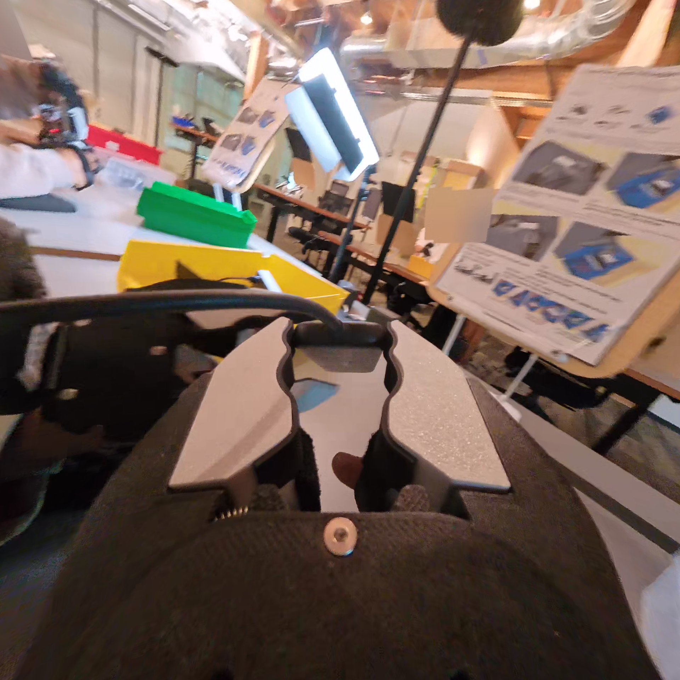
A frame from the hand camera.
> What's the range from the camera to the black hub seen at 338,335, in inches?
4.7 in
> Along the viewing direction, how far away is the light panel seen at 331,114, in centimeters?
71.7 cm
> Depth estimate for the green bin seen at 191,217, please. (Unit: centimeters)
79.1 cm
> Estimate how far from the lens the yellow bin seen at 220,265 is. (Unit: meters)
0.532 m
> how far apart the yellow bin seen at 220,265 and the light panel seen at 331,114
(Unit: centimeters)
50.7 cm
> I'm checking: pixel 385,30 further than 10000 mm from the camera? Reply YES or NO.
NO
